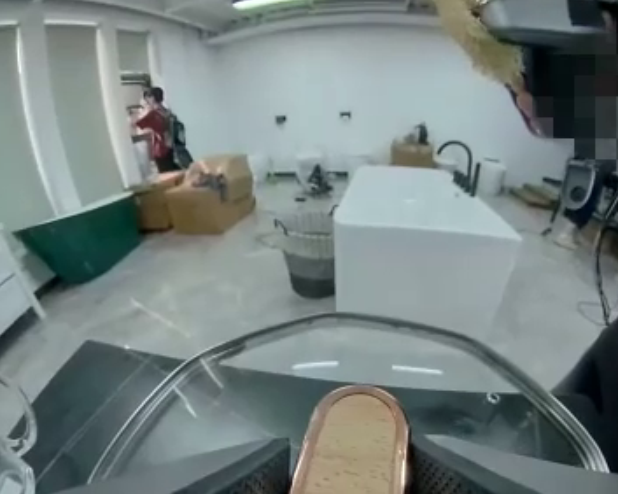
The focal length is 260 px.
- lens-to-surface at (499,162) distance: 12.5 feet
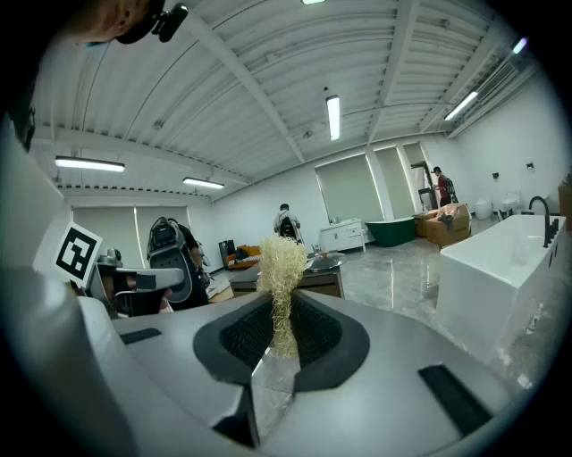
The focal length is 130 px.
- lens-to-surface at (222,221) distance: 16.3 feet
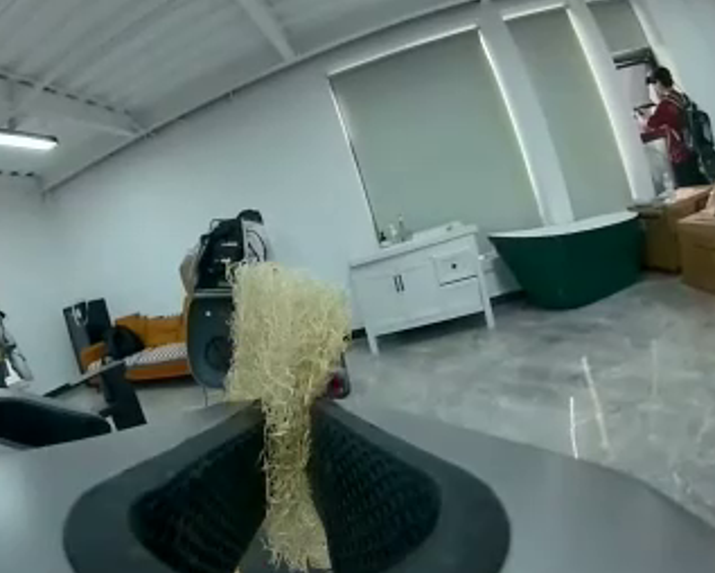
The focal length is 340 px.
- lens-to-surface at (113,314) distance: 11.9 feet
